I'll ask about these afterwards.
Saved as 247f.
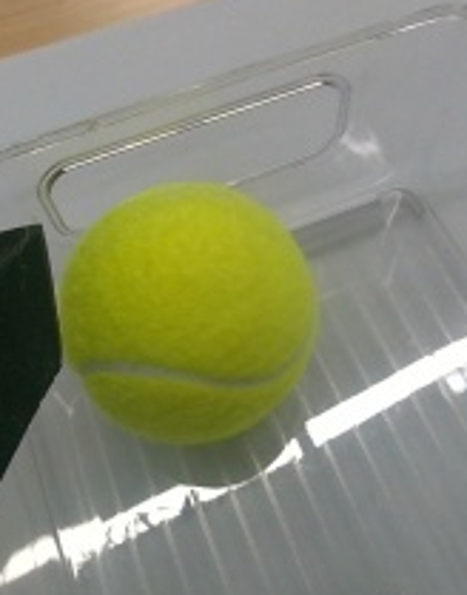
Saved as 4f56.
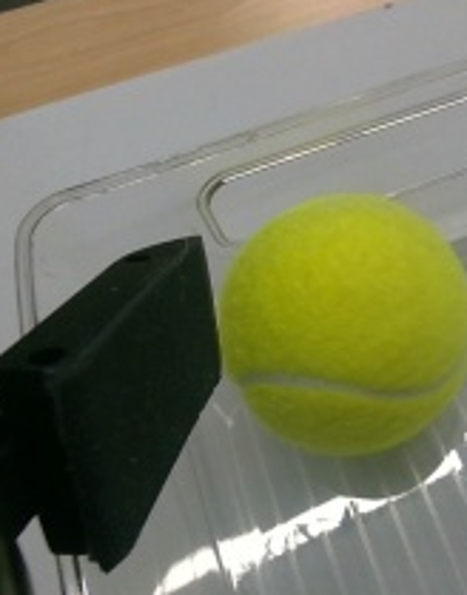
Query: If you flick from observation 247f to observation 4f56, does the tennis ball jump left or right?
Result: Right.
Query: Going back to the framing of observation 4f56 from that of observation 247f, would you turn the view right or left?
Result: Left.
